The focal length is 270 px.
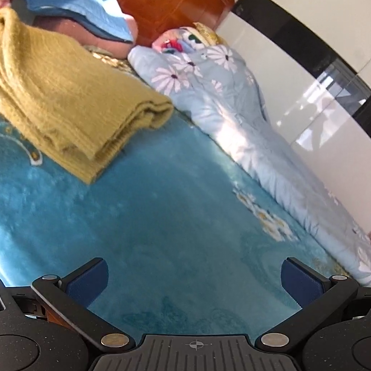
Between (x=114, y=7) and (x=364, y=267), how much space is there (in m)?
1.145

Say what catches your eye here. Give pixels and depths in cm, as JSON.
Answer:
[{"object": "bed", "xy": [162, 226], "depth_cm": 34.1}]

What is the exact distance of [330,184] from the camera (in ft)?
6.236

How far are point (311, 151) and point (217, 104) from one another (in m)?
1.318

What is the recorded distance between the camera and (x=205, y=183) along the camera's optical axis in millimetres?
535

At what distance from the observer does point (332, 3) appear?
1488mm

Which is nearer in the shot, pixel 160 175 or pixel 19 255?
pixel 19 255

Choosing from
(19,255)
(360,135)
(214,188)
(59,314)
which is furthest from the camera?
(360,135)

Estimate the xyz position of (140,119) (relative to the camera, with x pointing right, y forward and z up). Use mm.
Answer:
(-56, 325, 82)

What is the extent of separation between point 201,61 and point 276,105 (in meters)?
1.004

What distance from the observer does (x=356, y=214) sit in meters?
1.875

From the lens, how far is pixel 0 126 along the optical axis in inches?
10.18

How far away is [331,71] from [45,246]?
2.091m

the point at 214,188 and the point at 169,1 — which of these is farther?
the point at 169,1

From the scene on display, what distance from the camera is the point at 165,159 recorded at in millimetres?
501

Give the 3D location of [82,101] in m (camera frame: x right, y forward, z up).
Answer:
(-0.119, 0.286, 0.097)

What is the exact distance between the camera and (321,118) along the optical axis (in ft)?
5.900

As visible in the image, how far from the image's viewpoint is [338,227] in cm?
83.2
